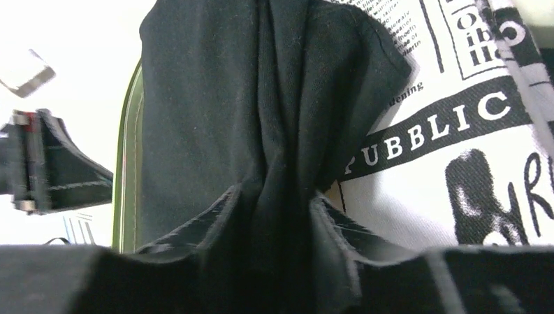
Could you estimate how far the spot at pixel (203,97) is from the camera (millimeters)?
It's about 169 millimeters away.

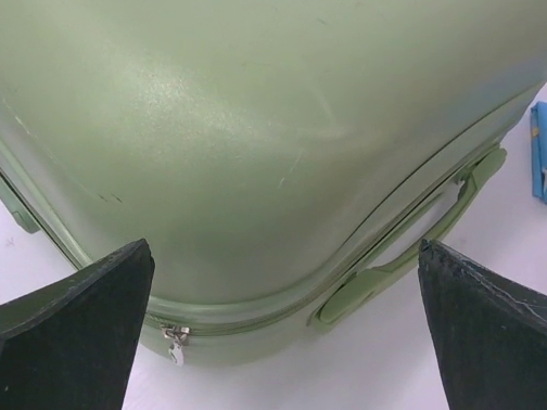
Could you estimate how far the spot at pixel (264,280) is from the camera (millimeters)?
It's about 191 millimeters away.

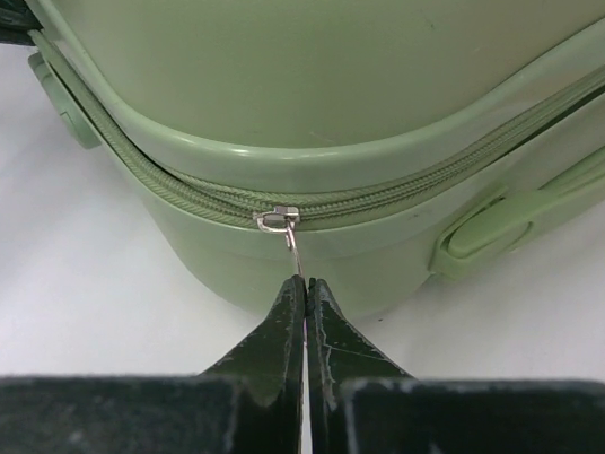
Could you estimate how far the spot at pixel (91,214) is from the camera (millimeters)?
It's about 324 millimeters away.

